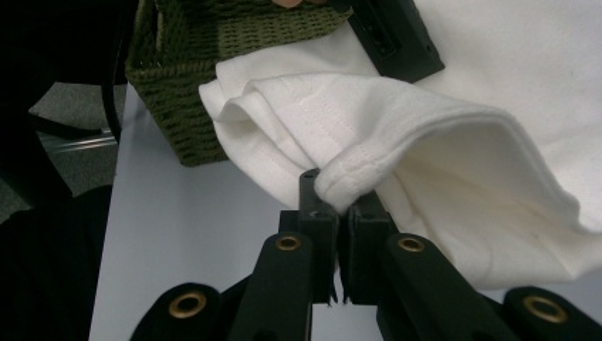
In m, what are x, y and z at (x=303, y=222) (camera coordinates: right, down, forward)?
(0.001, 0.013, 0.075)

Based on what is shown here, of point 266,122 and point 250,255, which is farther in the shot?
point 250,255

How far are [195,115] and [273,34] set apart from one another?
233mm

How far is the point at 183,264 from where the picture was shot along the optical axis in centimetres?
26.5

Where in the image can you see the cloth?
(426, 134)

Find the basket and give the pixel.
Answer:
(206,78)

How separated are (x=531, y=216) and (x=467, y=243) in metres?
0.021

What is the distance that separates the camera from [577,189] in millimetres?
93

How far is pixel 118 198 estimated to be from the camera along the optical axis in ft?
0.993

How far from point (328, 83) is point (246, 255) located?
8.24 inches

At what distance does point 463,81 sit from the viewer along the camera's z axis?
11.1cm

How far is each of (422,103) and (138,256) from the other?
0.900 ft

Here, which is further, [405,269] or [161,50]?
[161,50]

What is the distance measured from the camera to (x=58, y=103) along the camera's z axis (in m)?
1.319

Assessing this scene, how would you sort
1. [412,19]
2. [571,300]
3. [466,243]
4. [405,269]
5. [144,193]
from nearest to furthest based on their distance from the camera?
1. [405,269]
2. [466,243]
3. [412,19]
4. [571,300]
5. [144,193]

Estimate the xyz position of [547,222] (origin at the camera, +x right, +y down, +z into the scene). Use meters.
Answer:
(0.071, 0.015, 0.089)

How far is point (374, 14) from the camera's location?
143mm

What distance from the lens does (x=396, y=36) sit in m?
0.137

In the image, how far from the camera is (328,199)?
0.079 m
